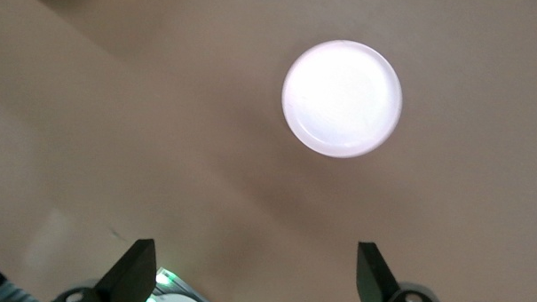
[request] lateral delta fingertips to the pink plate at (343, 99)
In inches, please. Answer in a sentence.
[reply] Lining my fingers up with the pink plate at (343, 99) takes a sideways move of 4.5 in right.
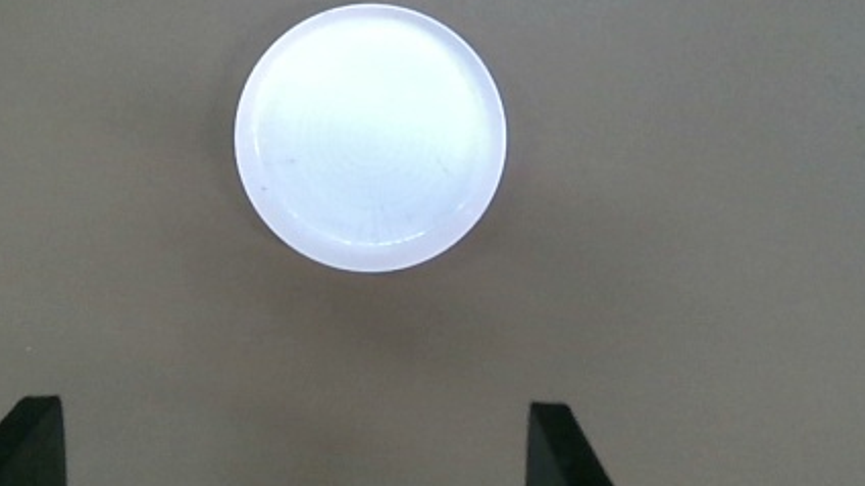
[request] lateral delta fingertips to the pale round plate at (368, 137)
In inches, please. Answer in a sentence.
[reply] Lining my fingers up with the pale round plate at (368, 137) takes a sideways move of 0.9 in right.
